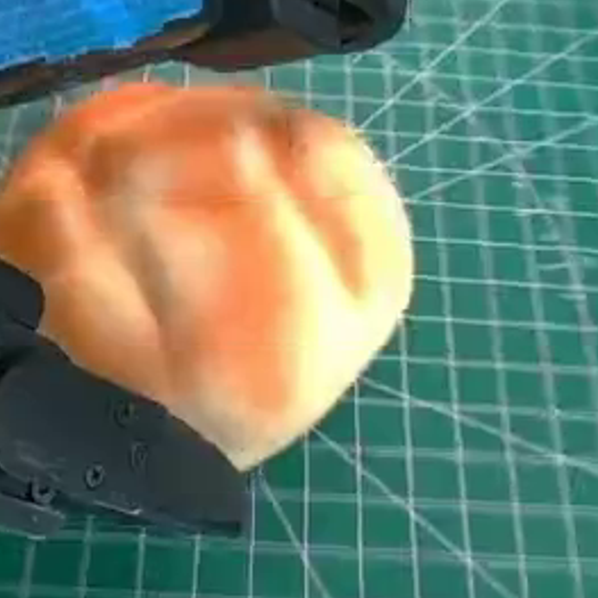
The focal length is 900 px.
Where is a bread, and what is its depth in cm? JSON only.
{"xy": [210, 237], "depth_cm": 13.5}
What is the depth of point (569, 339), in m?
0.18
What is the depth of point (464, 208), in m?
0.20
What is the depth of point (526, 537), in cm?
15.9
